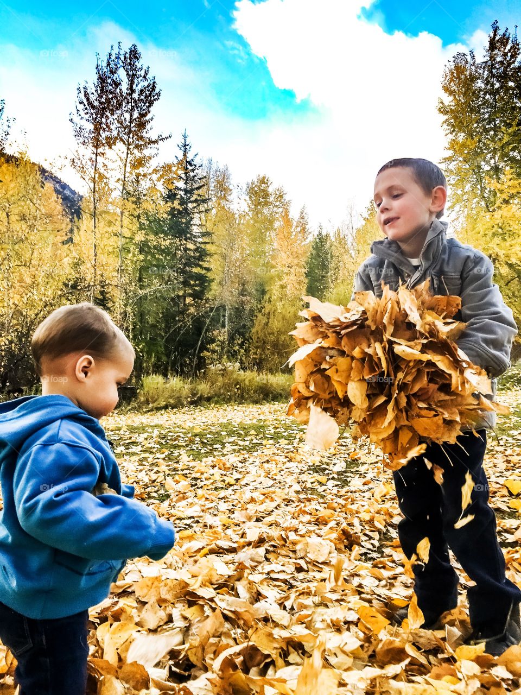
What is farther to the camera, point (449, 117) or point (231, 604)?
point (449, 117)

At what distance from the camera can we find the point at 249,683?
1.37m

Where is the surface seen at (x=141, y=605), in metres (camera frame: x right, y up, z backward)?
(-0.53, -1.14, -1.90)

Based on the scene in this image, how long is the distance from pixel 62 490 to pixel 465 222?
11.3 m

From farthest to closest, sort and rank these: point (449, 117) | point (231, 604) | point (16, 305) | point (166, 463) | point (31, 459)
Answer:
point (449, 117), point (16, 305), point (166, 463), point (231, 604), point (31, 459)

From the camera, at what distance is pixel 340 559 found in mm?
2096

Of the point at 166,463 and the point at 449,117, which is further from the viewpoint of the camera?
the point at 449,117

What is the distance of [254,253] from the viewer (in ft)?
48.4

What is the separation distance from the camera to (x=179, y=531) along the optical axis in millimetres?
3012

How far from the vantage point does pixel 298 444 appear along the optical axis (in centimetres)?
626

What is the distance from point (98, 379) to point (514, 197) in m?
11.2

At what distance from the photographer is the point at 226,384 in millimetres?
11344

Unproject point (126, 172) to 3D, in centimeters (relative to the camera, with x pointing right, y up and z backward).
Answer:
(-309, 403, -994)

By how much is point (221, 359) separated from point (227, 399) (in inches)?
53.6

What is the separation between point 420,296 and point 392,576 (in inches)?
67.5

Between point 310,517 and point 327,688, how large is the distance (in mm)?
2231

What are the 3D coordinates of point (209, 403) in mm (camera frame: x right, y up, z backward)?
(-1279, -1403, -10852)

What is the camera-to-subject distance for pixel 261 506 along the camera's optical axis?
3654 millimetres

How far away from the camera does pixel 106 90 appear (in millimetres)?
9844

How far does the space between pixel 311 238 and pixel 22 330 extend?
35.9ft

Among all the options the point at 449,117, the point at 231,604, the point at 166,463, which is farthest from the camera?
the point at 449,117

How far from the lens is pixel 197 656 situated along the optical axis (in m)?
1.56

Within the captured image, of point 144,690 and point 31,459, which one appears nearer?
point 31,459
